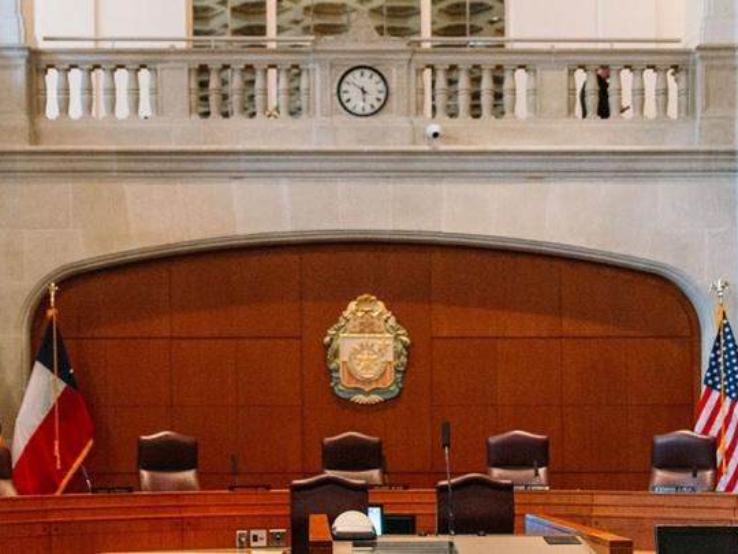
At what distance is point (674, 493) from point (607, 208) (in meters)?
3.02

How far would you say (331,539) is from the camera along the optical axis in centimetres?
703

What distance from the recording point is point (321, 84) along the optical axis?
13.5 metres

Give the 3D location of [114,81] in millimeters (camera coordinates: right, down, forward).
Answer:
(-2036, -1561, 13605)

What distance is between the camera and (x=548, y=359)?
44.6 feet

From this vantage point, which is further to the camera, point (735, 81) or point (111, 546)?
point (735, 81)

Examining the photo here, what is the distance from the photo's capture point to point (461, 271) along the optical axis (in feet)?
44.9

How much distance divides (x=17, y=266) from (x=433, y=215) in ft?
10.9

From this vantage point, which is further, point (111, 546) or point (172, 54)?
point (172, 54)

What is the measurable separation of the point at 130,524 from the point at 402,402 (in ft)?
10.4

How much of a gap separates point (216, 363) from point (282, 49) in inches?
100

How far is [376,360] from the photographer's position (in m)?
13.5

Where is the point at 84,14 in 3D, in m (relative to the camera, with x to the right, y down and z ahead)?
(-2.61, -2.41, 15.63)

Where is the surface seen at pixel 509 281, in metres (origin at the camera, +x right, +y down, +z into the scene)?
(1.13, 0.03, 13.69)

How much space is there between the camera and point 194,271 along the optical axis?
13.6 meters

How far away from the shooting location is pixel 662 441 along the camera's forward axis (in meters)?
12.3

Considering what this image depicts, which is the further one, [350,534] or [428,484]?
[428,484]

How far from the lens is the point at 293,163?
1349 centimetres

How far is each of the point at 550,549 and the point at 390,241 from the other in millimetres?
6323

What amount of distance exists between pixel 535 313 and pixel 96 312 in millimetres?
3503

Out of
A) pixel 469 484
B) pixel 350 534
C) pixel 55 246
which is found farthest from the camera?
pixel 55 246

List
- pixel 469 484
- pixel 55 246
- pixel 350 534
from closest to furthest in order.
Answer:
pixel 350 534, pixel 469 484, pixel 55 246

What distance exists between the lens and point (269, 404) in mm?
13558
